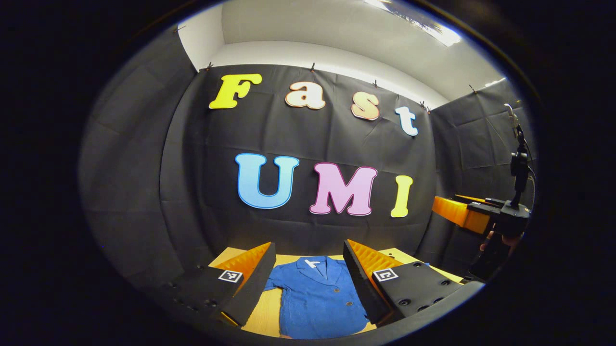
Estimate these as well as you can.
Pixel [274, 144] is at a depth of 779 mm.
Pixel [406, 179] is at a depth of 827 mm.
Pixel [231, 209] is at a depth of 772 mm.
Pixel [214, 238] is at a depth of 769 mm.
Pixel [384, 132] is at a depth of 827 mm.
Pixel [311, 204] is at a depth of 805 mm.
